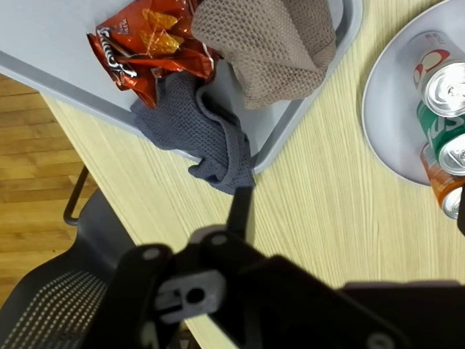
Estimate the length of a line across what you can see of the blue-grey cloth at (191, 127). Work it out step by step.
Real size ≈ 17.5 cm
Endpoints: (157, 92), (250, 186)
Apparent size = sqrt((250 - 157)^2 + (186 - 92)^2) = 132 px
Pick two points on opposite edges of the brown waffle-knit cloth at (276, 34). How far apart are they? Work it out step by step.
Real size ≈ 12.1 cm
Endpoints: (215, 49), (331, 22)
Apparent size = sqrt((331 - 215)^2 + (49 - 22)^2) = 119 px
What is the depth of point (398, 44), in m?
0.433
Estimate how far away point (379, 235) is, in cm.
61.5
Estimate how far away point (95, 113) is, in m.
0.491
